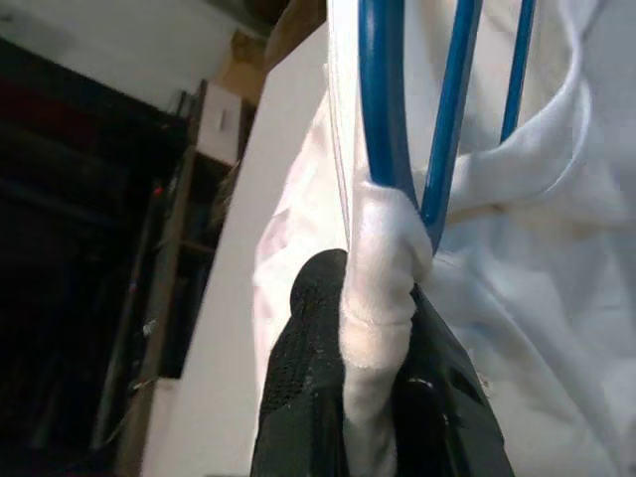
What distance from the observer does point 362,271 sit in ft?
0.190

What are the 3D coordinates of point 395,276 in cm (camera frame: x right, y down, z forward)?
(1.0, 0.6, 5.7)

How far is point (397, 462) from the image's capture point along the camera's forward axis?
61 mm

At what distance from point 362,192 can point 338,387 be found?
0.092 ft

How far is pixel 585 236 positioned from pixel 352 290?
140mm

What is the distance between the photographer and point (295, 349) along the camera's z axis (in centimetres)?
6.4

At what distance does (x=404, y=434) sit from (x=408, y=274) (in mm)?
24

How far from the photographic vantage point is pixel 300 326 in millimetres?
68

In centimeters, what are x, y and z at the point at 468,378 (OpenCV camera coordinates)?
(2.3, 2.2, 6.2)

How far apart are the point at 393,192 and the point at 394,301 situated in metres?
0.016

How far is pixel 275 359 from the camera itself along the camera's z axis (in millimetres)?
67

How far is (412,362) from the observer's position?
60 mm

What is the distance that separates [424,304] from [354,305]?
0.055 feet

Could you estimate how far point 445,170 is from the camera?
0.297 ft

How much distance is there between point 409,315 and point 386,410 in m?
0.015

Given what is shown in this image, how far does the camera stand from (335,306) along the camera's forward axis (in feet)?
0.221

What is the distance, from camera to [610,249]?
157 mm

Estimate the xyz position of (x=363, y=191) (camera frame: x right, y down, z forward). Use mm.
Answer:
(6, -7, 59)
